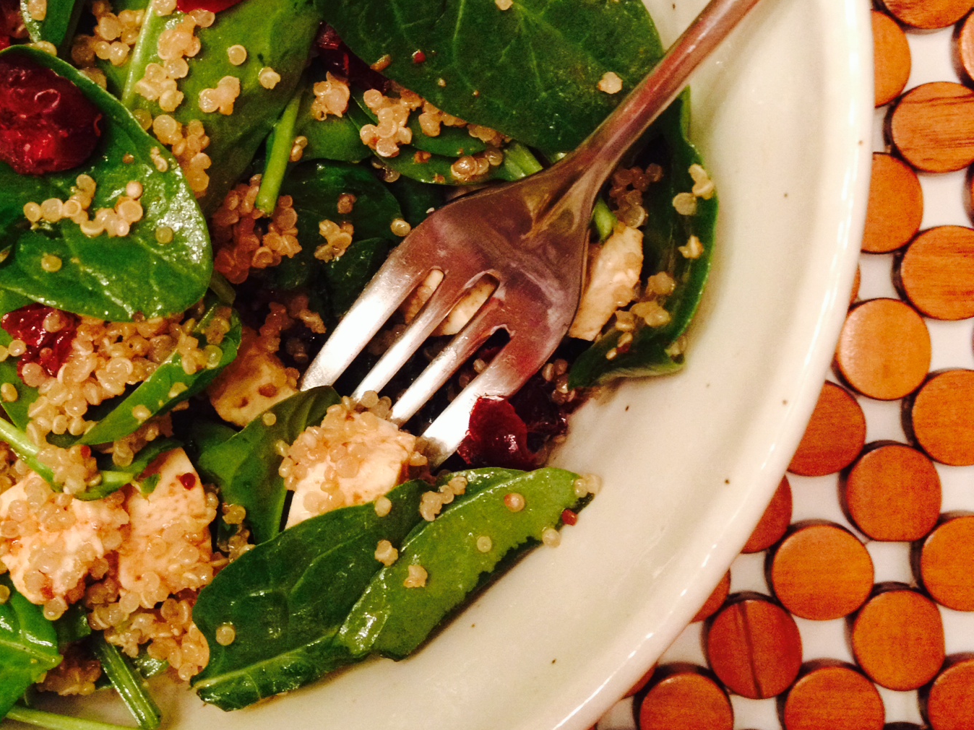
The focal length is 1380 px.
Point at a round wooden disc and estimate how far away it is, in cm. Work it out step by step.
Position in the image: (832, 713)
Endpoints: (785, 696), (883, 727)
Size in pixels = sqrt((883 - 785)^2 + (727 - 696)^2) = 103 px
Real size ≈ 1.4 cm
Depth = focal length * real size / size in pixels = 1380 * 1.4 / 103 = 18.8 cm
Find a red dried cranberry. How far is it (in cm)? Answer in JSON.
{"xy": [26, 113], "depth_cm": 14.5}
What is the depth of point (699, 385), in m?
0.147
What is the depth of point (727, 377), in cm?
14.4
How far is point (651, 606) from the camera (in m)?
0.139
